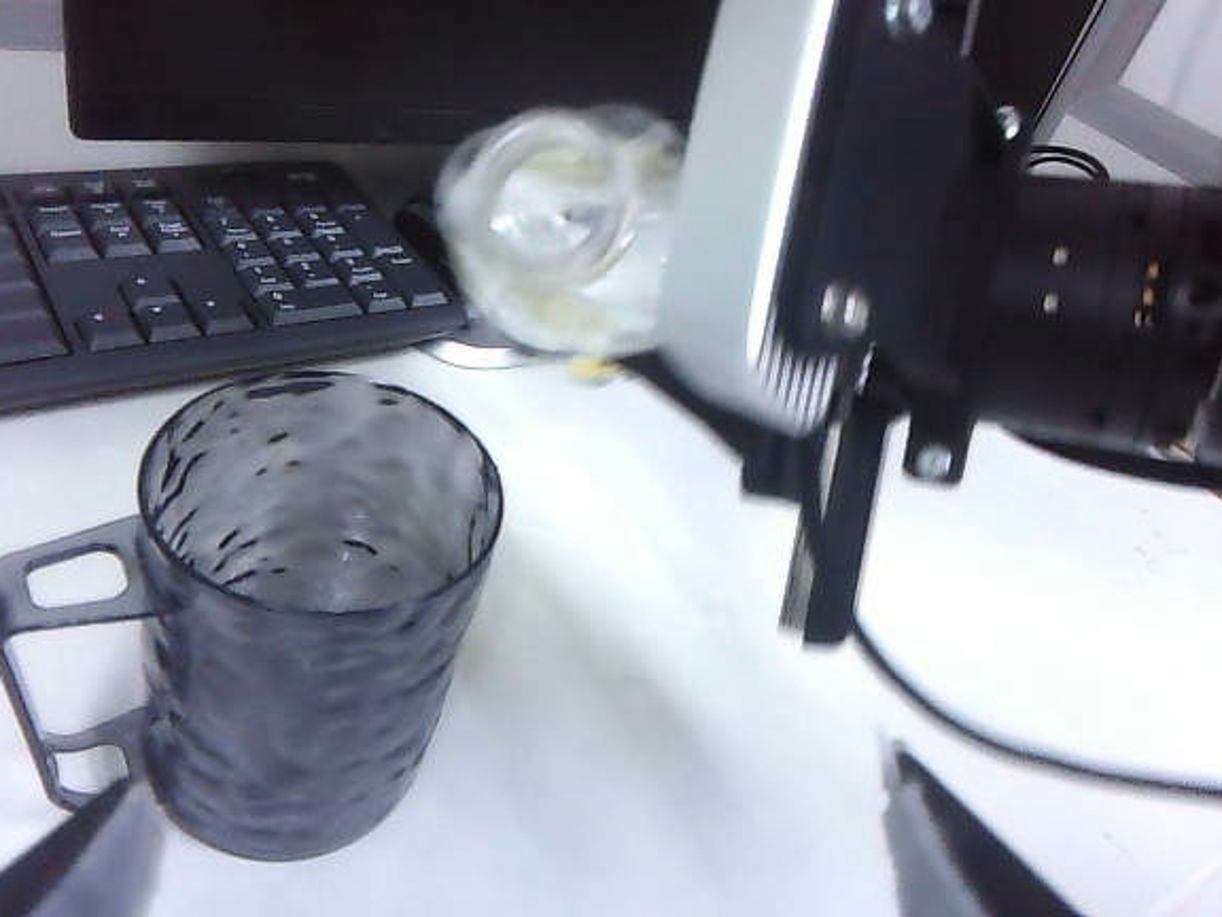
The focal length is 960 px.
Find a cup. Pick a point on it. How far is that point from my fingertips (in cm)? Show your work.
Where the fingertips would meet: pixel (513, 796), depth ≈ 9.5 cm
Cup: pixel (304, 555), depth ≈ 21.9 cm
Forward = object depth − fingertip depth = 21.9 − 9.5 = 12.4 cm
Right of the fingertips ≈ -6.0 cm
Down from the fingertips ≈ -0.5 cm
Distance = √(forward² + right² + down²) = √(12.4² + (-6.0)² + (-0.5)²) = 13.8 cm
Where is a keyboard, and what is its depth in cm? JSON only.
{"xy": [77, 285], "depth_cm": 34.7}
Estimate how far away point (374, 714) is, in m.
0.191
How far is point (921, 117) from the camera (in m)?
0.154
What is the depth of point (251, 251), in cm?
39.4
